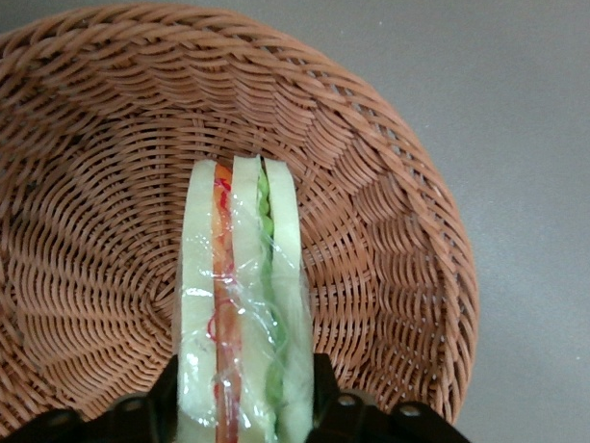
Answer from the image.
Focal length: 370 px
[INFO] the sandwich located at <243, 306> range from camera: 13.7cm
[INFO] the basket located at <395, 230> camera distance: 18.3cm
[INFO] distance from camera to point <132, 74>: 17.1cm
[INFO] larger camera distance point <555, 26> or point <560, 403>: Point <560, 403>
